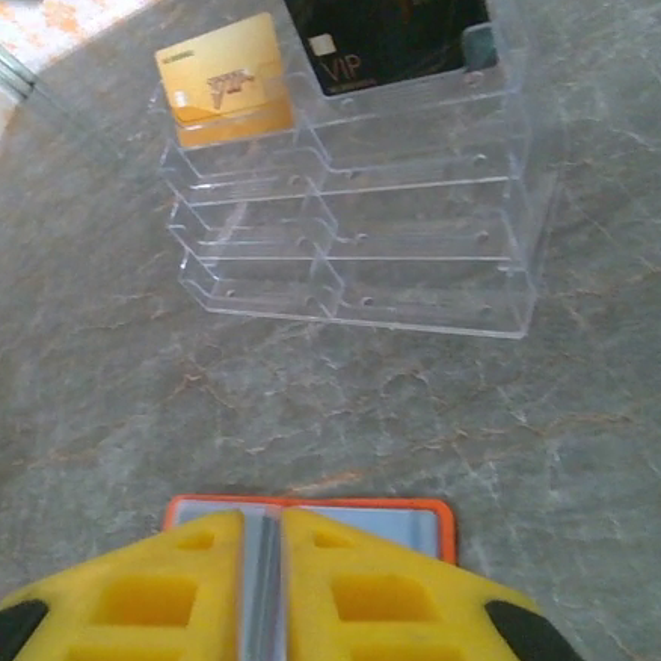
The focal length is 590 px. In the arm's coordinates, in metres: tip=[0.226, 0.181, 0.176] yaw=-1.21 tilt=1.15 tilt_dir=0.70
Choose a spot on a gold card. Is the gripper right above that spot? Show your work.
Gold card: at (221, 73)
Spot straight below the gripper: (543, 624)
Gap right in the picture ≈ -0.074 m
Gap up in the picture ≈ 0.258 m
Picture right, in the arm's axes = (cos(yaw), sin(yaw)) = (cos(-1.21), sin(-1.21)) = (0.353, -0.936)
Picture up, in the arm's axes = (-sin(yaw), cos(yaw)) = (0.936, 0.353)
Move = gap right * picture right + gap up * picture up = -0.074 * (0.353, -0.936) + 0.258 * (0.936, 0.353) = (0.215, 0.160) m
Goal = tip + move = (0.226, 0.181) + (0.215, 0.160) = (0.441, 0.341) m
Distance to move = sqrt(0.215^2 + 0.160^2) = 0.268 m
Lined up (within 0.02 m)? 0.268 >= 0.02, so no
